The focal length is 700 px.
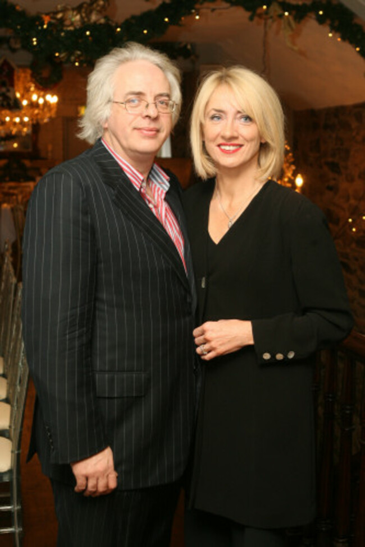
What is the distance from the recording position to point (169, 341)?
1.83 metres

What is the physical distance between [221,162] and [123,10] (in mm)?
5427

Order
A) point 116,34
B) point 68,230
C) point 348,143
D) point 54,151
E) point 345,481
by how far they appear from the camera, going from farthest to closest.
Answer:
point 54,151, point 348,143, point 116,34, point 345,481, point 68,230

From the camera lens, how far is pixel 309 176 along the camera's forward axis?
8195 mm

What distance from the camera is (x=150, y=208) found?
1912 mm

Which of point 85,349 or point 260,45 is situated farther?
point 260,45

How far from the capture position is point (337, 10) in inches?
203

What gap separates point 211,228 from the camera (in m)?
2.02

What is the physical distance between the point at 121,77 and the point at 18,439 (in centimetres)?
144

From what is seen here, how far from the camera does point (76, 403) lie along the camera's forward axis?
171 centimetres

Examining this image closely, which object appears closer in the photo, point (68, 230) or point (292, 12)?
point (68, 230)

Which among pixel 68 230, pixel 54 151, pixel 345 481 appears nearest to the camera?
pixel 68 230

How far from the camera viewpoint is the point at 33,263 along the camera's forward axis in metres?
1.70

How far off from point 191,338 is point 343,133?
5.79 m

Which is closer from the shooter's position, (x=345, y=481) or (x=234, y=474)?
(x=234, y=474)

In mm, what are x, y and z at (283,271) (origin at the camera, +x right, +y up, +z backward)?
(268, 5, -1854)

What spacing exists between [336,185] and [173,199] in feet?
18.5

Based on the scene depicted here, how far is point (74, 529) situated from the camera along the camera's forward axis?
6.12 ft

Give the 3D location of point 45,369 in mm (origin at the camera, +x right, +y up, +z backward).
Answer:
(-337, -235, -1713)

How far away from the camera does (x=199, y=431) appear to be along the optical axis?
1967 mm

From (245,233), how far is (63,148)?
11.0 m

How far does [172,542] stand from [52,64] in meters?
4.48

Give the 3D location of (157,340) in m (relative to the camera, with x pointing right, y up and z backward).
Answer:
(-0.06, -0.17, -1.80)
